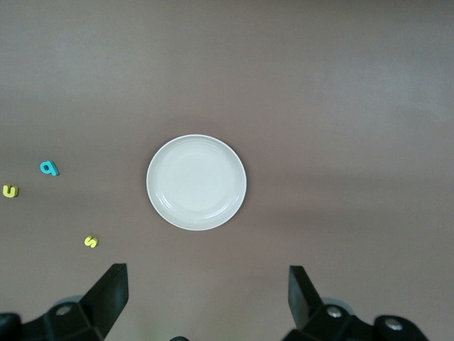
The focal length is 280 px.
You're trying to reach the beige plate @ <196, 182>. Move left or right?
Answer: Left.
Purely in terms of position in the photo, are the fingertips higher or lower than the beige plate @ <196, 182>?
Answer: Lower.
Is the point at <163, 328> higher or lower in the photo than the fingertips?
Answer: Lower.
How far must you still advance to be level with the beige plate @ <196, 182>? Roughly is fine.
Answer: About 41 cm.
